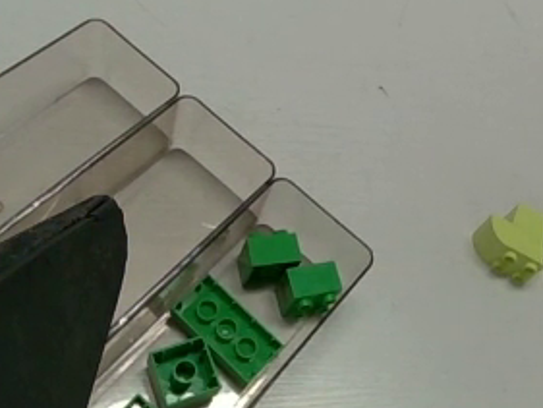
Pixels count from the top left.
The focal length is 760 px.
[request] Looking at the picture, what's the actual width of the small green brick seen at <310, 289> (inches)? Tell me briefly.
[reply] The true width of the small green brick seen at <310, 289> is 1.6 inches.
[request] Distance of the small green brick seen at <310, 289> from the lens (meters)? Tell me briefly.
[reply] The range from the camera to the small green brick seen at <310, 289> is 0.454 meters.
